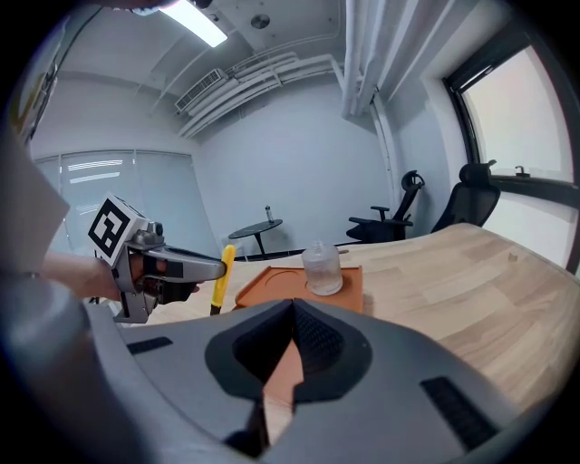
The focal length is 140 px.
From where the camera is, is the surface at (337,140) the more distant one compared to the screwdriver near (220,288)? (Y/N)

Y.

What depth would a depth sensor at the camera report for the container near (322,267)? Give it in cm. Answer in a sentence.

Relative to the camera, the container near (322,267) sits at a depth of 22 centimetres.

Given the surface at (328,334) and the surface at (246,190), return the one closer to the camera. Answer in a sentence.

Measured from the camera, the closer of the surface at (328,334) and the surface at (246,190) is the surface at (328,334).

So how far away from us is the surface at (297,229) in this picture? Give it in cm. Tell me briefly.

The surface at (297,229) is at a depth of 222 centimetres.

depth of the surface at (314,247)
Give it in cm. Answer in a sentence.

In this image, the depth of the surface at (314,247) is roughly 24 centimetres.

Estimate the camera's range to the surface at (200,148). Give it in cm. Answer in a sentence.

The surface at (200,148) lies at roughly 221 centimetres from the camera.

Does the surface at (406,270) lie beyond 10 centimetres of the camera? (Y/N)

Y.

